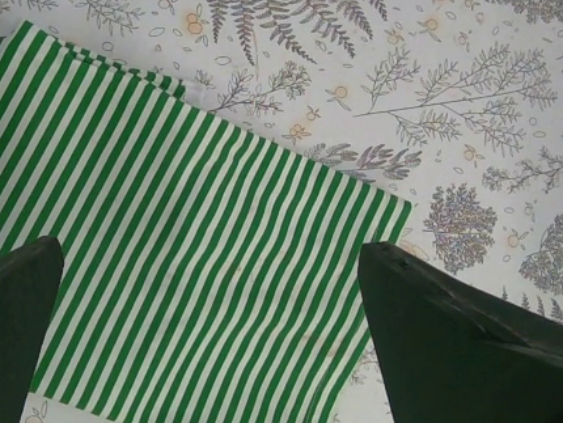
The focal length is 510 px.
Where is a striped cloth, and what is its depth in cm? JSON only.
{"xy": [207, 330], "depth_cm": 30.8}
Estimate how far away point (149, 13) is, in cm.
31.7
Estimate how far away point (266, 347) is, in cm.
31.8
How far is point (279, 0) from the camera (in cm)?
33.6
